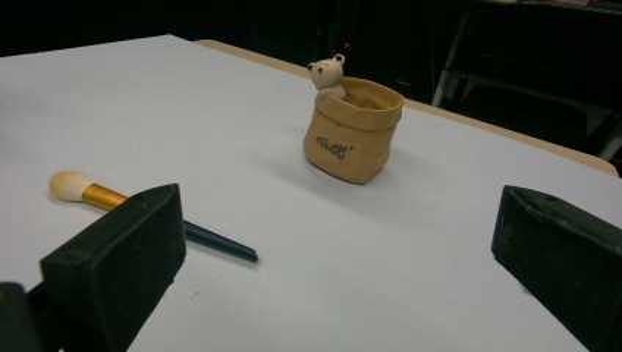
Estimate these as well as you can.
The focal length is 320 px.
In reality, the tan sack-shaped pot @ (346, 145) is 7.4 cm wide.
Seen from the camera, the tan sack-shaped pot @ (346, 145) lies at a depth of 27.9 cm.
